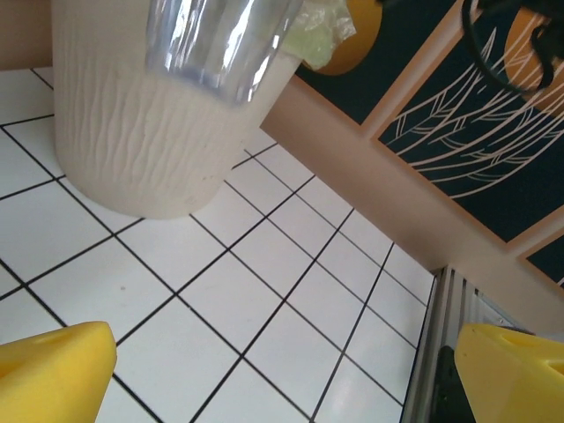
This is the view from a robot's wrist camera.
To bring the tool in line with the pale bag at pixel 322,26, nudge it right.
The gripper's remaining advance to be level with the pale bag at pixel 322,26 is 24 centimeters.
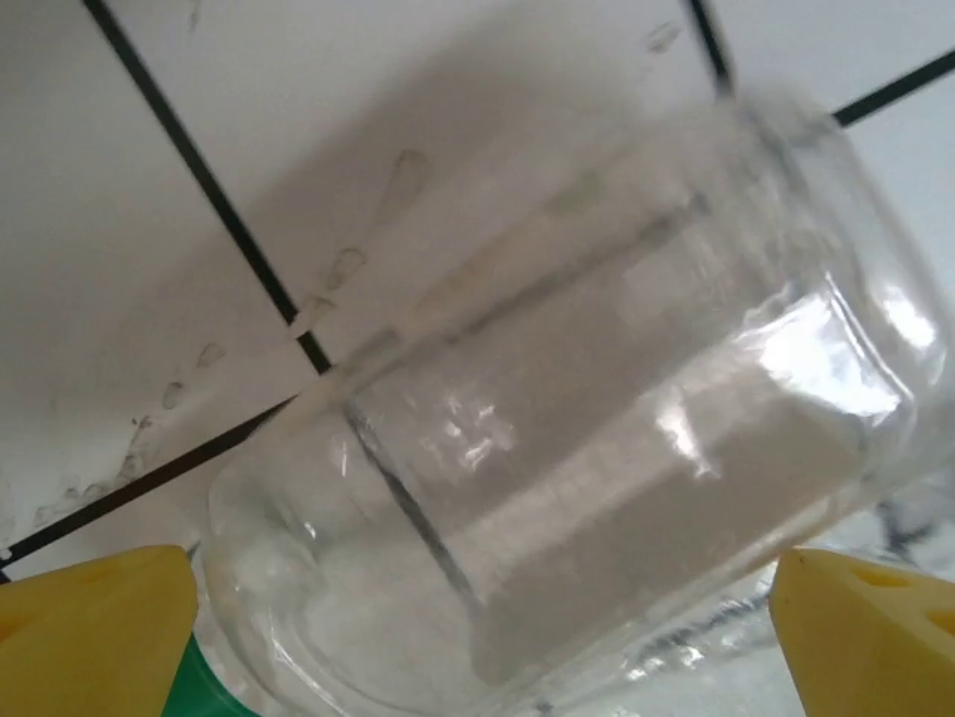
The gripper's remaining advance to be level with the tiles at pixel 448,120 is 6 centimeters.
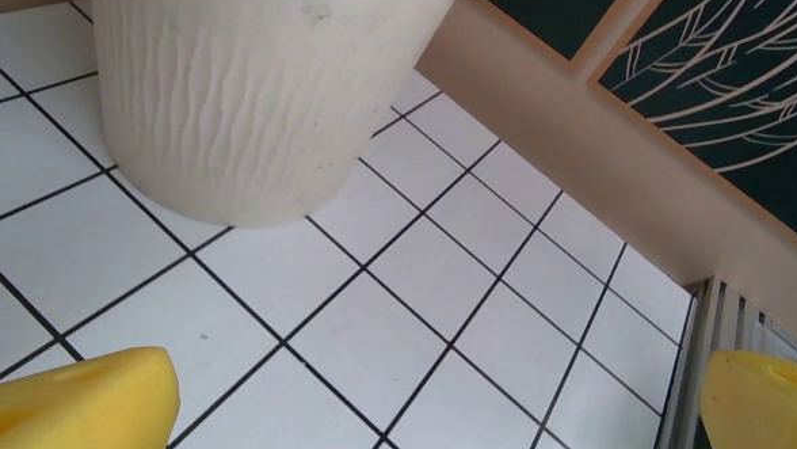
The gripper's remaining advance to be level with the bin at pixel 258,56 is 23 centimeters.
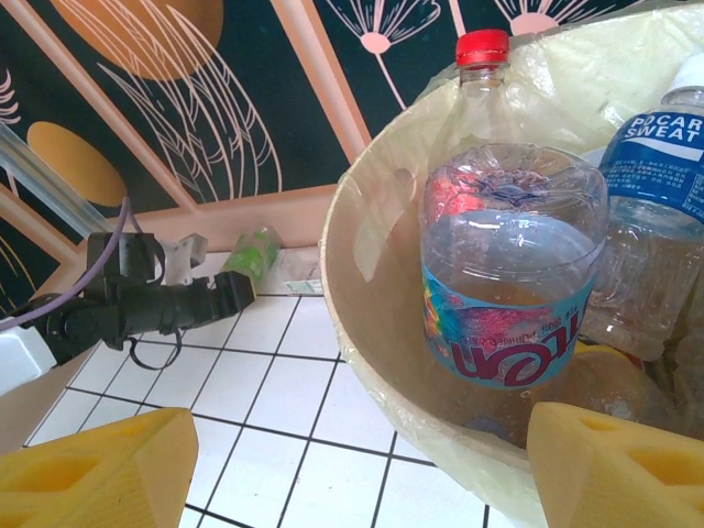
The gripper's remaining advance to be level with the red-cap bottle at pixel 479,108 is 23 centimeters.
